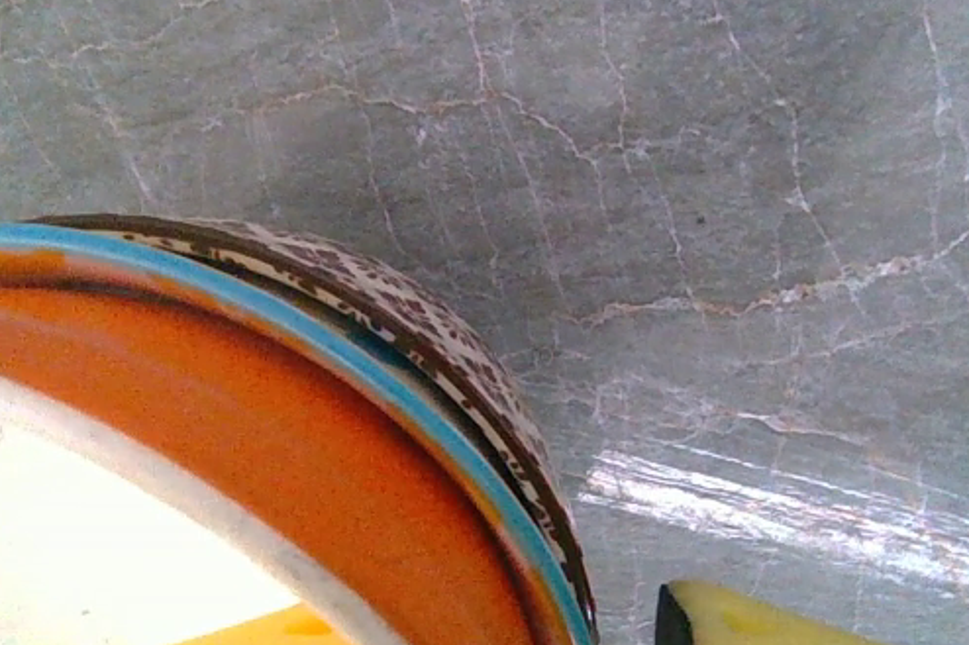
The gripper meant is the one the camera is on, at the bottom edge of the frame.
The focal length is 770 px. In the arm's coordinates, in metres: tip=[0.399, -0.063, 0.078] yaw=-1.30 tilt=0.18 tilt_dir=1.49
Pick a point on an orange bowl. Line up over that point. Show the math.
Orange bowl: at (287, 436)
Going straight down, the gripper lands at: (576, 392)
Error right in the image: about -0.016 m
Error up in the image: about 0.037 m (as if seen from straight overhead; perspective puts the point's pixel below the landing spot)
Image right, in the arm's axes = (cos(yaw), sin(yaw)) = (cos(-1.30), sin(-1.30)) = (0.267, -0.964)
Image up, in the arm's axes = (-sin(yaw), cos(yaw)) = (0.964, 0.267)
Move = error right * image right + error up * image up = -0.016 * (0.267, -0.964) + 0.037 * (0.964, 0.267) = (0.031, 0.025) m
New position = tip + move = (0.399, -0.063) + (0.031, 0.025) = (0.430, -0.038) m
Length of the move = sqrt(0.031^2 + 0.025^2) = 0.040 m
Lined up before the move (within 0.02 m)? 0.040 >= 0.02, so no
